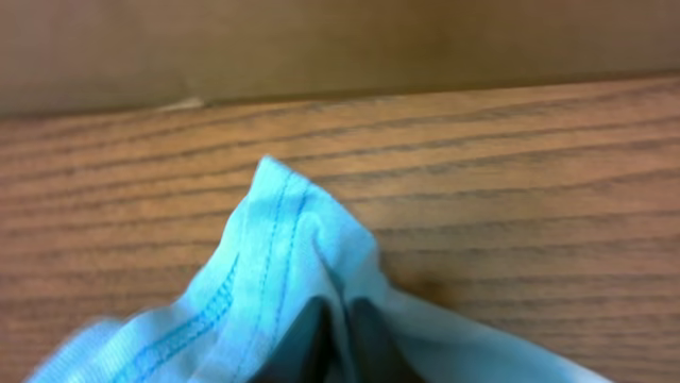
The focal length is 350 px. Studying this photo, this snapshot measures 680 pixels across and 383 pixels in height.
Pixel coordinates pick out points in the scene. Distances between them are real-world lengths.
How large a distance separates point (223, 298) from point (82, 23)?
0.102 meters

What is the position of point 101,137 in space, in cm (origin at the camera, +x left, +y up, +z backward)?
(9.8, 2.2, -14.2)

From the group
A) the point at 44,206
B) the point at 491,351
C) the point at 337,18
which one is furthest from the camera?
the point at 44,206

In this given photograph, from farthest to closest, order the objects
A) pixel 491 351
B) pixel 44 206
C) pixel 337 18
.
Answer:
pixel 44 206 → pixel 337 18 → pixel 491 351

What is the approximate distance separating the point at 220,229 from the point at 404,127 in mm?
74

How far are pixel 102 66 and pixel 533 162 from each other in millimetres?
159

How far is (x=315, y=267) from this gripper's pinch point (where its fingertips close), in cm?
1.6

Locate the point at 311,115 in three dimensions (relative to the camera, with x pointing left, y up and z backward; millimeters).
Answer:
(9, 28, -131)

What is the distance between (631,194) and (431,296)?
0.068 m

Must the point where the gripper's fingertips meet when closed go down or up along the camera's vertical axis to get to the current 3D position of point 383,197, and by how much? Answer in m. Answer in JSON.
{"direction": "up", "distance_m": 0.032}

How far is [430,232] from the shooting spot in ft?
0.355

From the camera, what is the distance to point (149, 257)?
11.9 centimetres

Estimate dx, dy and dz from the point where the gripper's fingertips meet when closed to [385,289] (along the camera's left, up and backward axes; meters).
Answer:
(-0.014, 0.006, -0.005)

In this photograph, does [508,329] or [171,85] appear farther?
[171,85]

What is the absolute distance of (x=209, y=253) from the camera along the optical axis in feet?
0.382

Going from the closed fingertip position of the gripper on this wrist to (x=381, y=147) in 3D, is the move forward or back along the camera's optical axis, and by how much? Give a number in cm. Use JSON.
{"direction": "forward", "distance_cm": 2.7}

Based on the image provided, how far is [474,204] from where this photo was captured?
0.109m

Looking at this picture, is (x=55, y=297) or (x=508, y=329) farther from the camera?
(x=55, y=297)

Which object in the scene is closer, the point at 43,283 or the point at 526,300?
the point at 526,300

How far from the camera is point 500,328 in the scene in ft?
0.314

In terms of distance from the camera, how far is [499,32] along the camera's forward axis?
11.7 cm

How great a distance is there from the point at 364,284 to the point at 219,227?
5.4 cm

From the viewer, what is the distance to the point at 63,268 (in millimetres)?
122

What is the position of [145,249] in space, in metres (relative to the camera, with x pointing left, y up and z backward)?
(0.067, -0.021, -0.120)

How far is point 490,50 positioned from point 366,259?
8.7cm

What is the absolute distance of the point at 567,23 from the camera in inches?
4.52

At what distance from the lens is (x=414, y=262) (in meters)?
0.106
